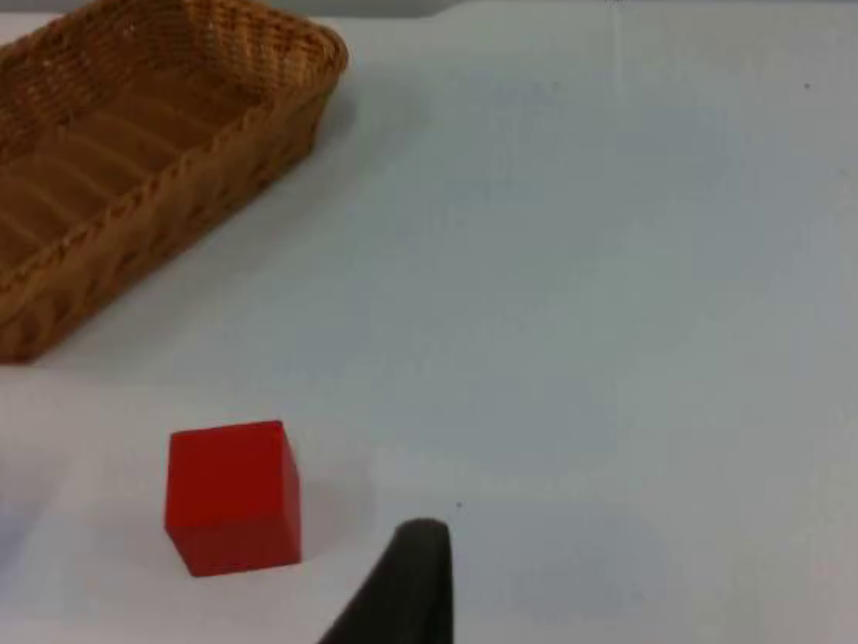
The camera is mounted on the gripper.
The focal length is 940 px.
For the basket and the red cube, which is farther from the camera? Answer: basket
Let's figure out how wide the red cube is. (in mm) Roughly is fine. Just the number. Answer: 60
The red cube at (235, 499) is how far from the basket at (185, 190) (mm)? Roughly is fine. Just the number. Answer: 199
